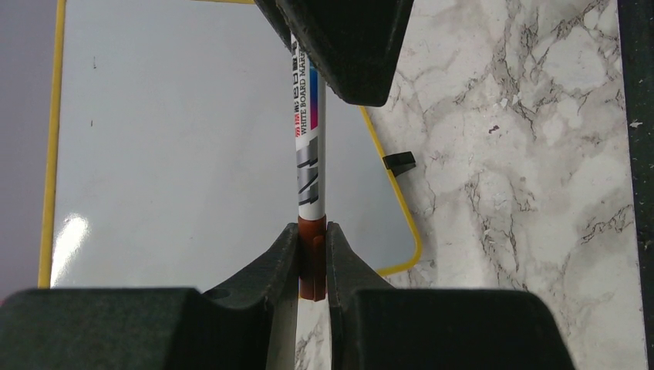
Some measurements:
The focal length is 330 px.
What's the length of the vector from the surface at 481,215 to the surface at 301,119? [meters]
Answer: It comes to 0.242 meters.
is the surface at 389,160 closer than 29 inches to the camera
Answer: Yep.
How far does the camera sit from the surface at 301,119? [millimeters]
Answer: Roughly 110 millimeters from the viewpoint.
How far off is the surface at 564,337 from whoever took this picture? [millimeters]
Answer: About 249 millimeters from the camera.
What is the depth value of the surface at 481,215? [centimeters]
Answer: Roughly 29.8 centimeters.
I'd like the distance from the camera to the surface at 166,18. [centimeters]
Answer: About 34.8 centimeters from the camera.
